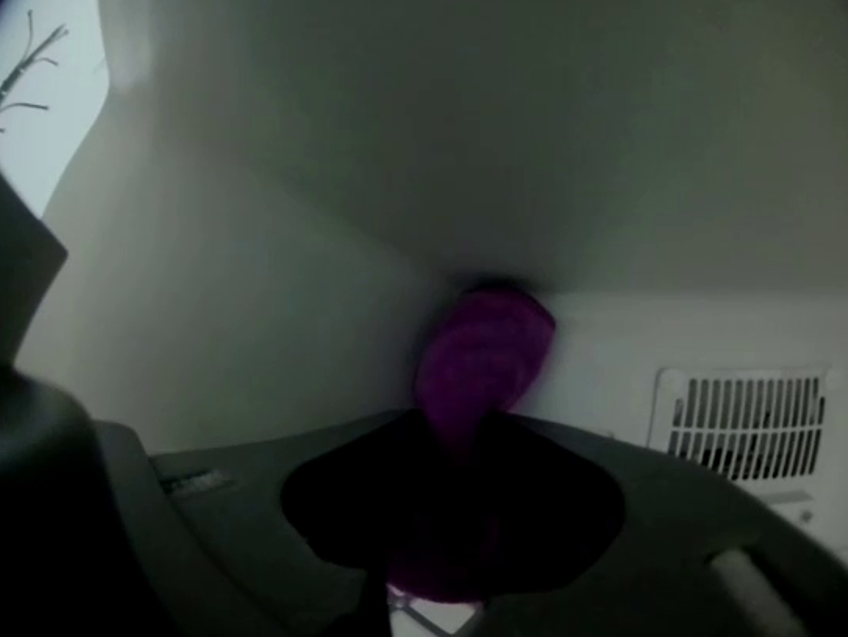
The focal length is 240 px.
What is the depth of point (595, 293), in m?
0.108
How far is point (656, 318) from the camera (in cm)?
9.3
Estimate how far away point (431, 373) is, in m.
0.105
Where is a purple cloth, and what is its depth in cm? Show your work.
Location: (484, 348)
Endpoints: (429, 421), (531, 298)
Size in pixels = √((531 - 429)² + (421 - 298)²) = 160 px
Physical size ≈ 7.8 cm
Distance = focal length · physical size / size in pixels = 240 · 7.8 / 160 = 11.7 cm
